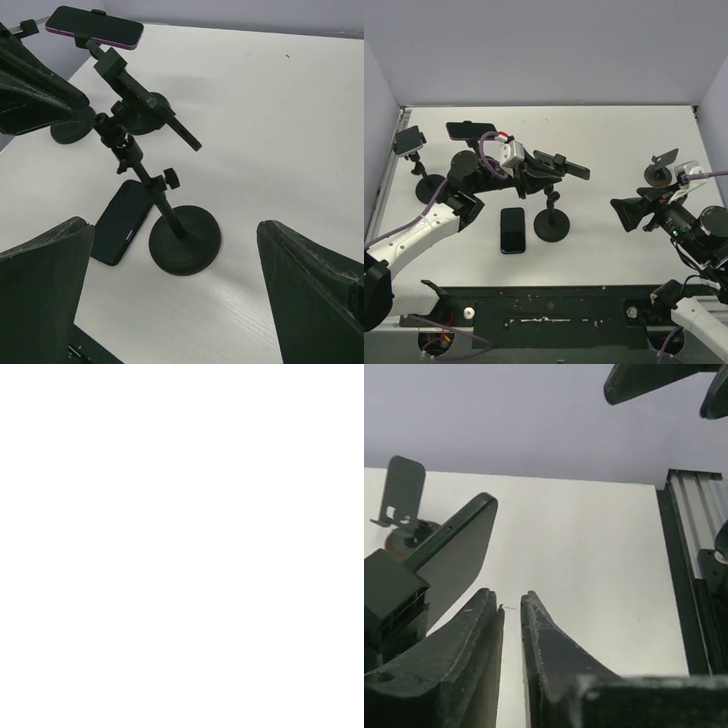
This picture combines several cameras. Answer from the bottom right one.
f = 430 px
greater camera distance (the dark flat slab at (455, 549), pixel (381, 404)) - Pixel (381, 404).
far object pixel (619, 451) vs pixel (386, 676) - Pixel (619, 451).
depth difference (pixel (443, 568) farther than pixel (560, 680)) - 4.4 inches.
pixel (710, 529) depth value - 26.4 inches.
pixel (688, 486) depth - 29.8 inches.
pixel (710, 529) ↔ the dark flat slab at (455, 549) distance - 22.3 inches.
real distance pixel (619, 451) to pixel (381, 404) - 16.9 inches.
